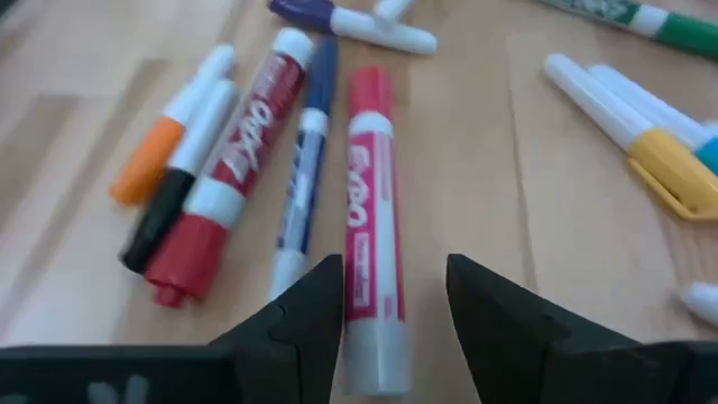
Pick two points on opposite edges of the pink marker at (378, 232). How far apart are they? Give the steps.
Actual size ≈ 1.6 cm
Edge pixels: (346, 232), (398, 232)
Size in pixels = 398 - 346 = 52 px
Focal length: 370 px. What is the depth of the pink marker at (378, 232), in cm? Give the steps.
Distance = focal length * actual size / size in pixels = 370 * 1.6 / 52 = 11.4 cm
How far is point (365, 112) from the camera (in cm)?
13.4
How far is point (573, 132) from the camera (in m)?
0.144
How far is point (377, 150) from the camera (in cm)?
12.5
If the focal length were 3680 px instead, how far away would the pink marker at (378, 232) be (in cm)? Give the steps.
Distance = focal length * actual size / size in pixels = 3680 * 1.6 / 52 = 113.2 cm
